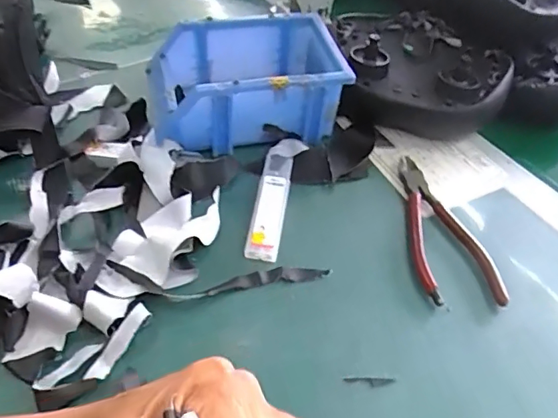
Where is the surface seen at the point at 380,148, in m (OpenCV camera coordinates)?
(0.100, -0.060, 0.497)

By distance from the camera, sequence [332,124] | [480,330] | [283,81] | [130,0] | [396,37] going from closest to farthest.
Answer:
[480,330], [283,81], [332,124], [396,37], [130,0]

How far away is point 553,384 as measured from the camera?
34.7 centimetres

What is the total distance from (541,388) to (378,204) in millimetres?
186

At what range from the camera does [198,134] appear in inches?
18.11

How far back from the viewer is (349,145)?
0.493 meters

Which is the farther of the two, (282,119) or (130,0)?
(130,0)

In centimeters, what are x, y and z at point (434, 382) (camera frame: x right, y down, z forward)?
(10.5, 11.7, 34.2)

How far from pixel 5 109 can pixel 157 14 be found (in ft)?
1.234

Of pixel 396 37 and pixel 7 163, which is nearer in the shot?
pixel 7 163

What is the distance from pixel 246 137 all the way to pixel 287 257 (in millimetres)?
139

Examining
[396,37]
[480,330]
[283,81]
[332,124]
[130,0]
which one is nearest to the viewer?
[480,330]

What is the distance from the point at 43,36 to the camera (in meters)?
0.589

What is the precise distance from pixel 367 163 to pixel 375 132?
0.151 ft

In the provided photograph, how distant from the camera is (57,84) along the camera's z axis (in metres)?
0.533

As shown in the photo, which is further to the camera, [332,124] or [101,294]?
[332,124]

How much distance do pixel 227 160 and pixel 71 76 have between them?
224 mm

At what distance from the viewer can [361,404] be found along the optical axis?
0.329 meters

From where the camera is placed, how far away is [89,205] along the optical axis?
1.327 ft

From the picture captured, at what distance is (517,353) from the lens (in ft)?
1.188

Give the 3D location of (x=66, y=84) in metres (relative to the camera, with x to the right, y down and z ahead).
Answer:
(-0.229, -0.134, 0.537)

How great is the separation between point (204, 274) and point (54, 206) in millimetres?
138

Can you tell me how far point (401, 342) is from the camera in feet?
1.184
